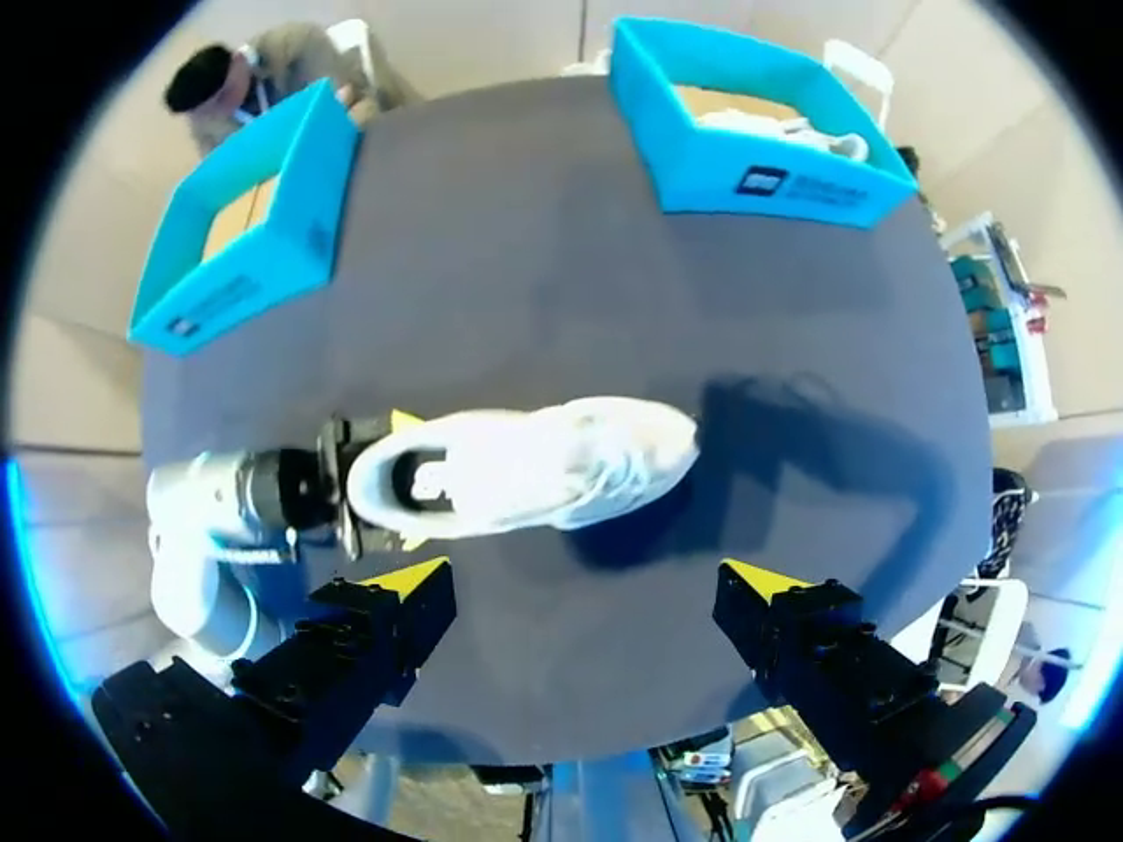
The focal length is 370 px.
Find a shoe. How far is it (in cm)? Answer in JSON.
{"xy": [579, 463], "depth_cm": 25.5}
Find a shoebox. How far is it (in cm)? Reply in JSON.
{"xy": [708, 167], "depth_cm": 29.2}
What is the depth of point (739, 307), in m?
0.37
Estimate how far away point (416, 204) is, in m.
0.36
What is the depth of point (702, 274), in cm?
37.1
